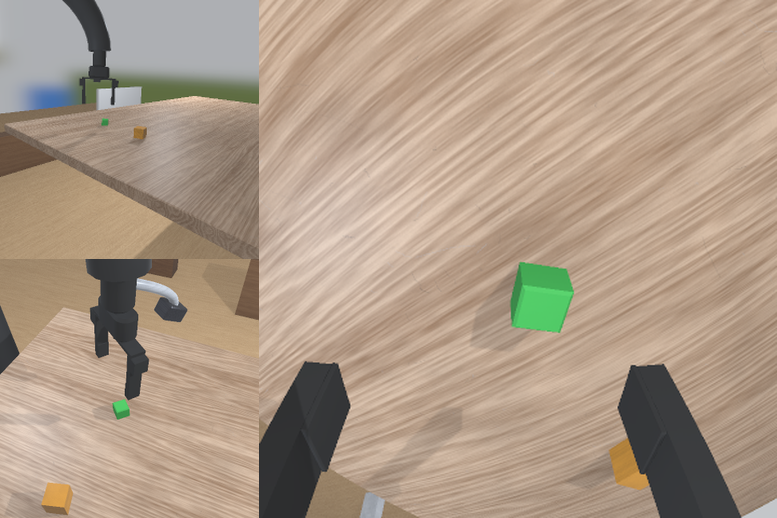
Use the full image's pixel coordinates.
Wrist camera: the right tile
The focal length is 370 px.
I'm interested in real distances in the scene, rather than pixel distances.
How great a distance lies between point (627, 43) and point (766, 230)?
0.128m

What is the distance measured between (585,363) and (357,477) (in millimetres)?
244

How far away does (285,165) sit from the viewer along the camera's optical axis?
146 mm

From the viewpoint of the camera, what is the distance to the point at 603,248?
178 millimetres

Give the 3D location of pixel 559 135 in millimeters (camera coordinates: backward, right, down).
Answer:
(-150, 18, -52)

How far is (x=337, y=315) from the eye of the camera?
189 millimetres

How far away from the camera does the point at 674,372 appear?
0.225m

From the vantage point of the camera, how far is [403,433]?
243 mm

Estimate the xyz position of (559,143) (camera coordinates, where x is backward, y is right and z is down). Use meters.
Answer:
(-0.152, 0.018, -0.049)

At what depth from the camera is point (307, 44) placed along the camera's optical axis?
122 millimetres

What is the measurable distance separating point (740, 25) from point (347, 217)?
0.208 m

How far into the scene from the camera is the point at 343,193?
15.6 cm

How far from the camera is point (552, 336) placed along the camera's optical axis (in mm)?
202

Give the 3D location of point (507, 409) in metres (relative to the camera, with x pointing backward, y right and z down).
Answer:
(-0.232, -0.006, 0.099)

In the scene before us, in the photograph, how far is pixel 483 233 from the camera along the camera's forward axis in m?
0.170

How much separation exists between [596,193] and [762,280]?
0.415ft
